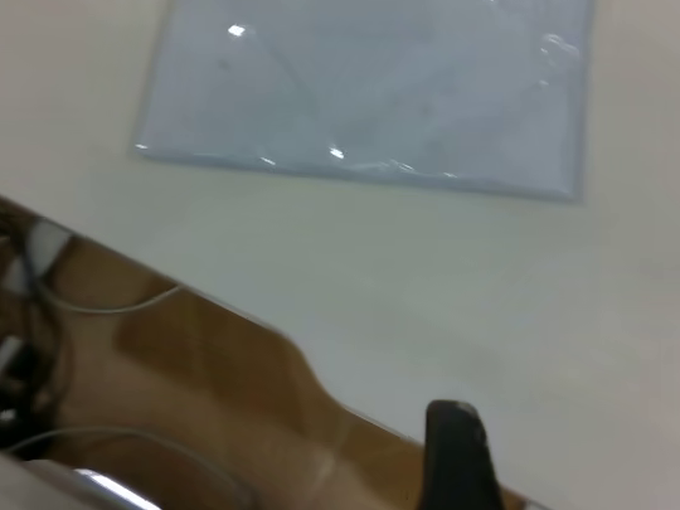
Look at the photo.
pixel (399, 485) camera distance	1259 mm
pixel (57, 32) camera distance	579 mm
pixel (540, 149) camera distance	518 mm
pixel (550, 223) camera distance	505 mm
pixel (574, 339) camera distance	482 mm
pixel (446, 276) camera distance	500 mm
